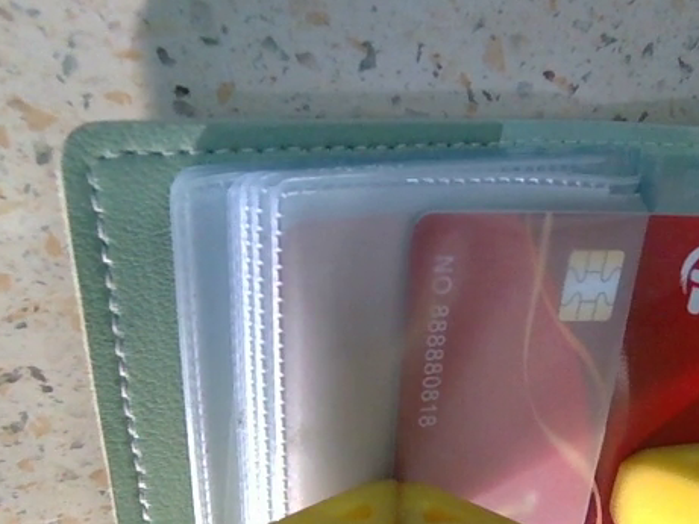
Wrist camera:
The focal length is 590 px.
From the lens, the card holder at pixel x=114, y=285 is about 2.8in away.
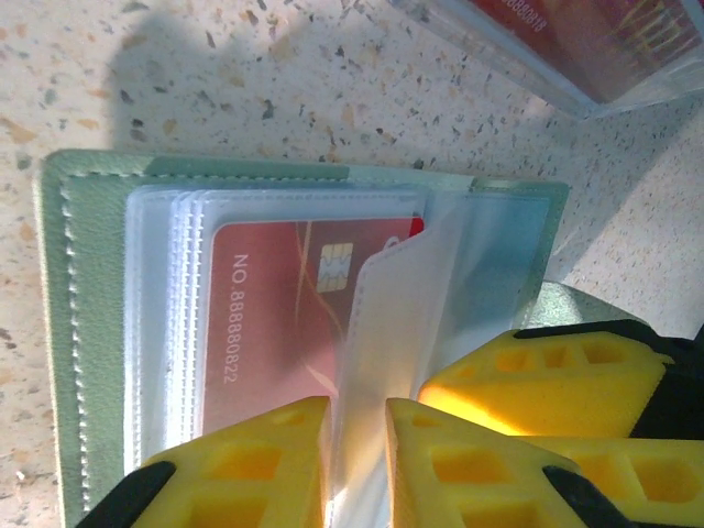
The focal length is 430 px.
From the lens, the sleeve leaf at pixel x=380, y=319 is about 4.4in away.
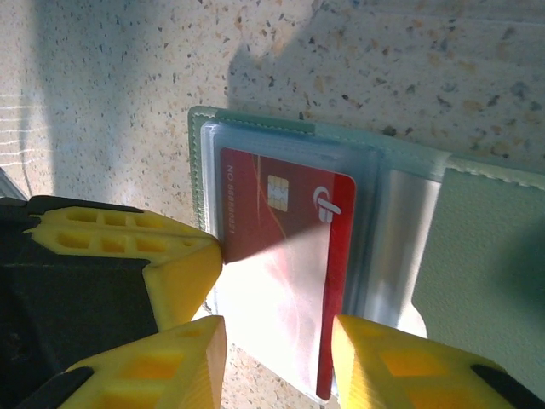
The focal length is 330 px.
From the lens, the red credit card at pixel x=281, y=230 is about 4.4in away.
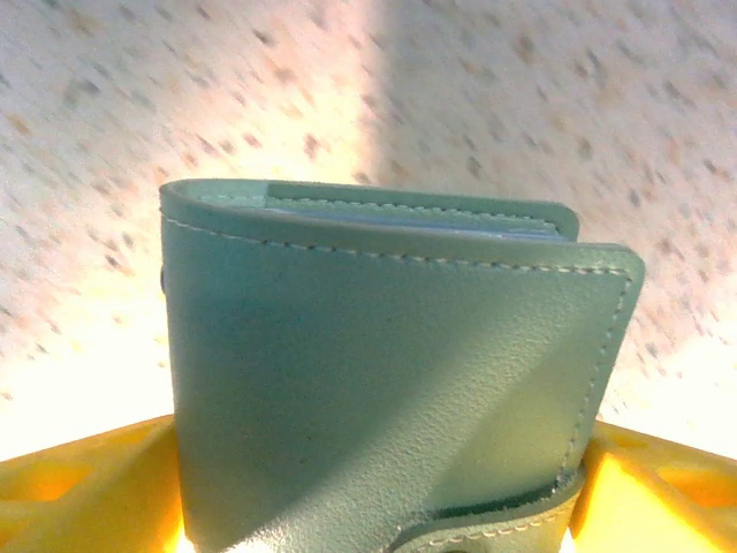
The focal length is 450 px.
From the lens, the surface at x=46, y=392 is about 4.4in away.
